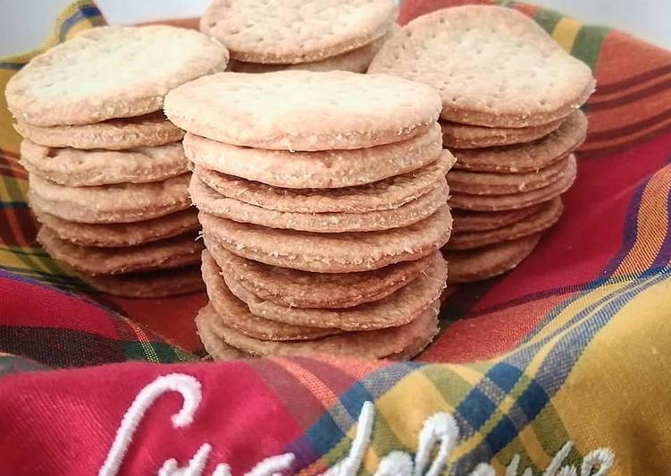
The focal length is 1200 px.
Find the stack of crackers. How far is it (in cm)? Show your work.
Location: (318, 210)
Endpoints: (272, 73), (364, 355)
Apparent span = √((364 - 272)² + (355 - 73)²) = 297 px
Physical span ≈ 7.7 cm
Depth = focal length × physical span / apparent span = 1200 × 7.7 / 297 = 31.1 cm
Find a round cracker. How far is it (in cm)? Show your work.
Location: (305, 108)
Endpoints: (165, 108), (439, 111)
Apparent span = √((439 - 165)² + (111 - 108)²) = 274 px
Physical span ≈ 7.1 cm
Depth = focal length × physical span / apparent span = 1200 × 7.1 / 274 = 31.1 cm
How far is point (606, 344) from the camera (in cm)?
26.9
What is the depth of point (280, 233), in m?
0.31
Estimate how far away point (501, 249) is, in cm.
37.6
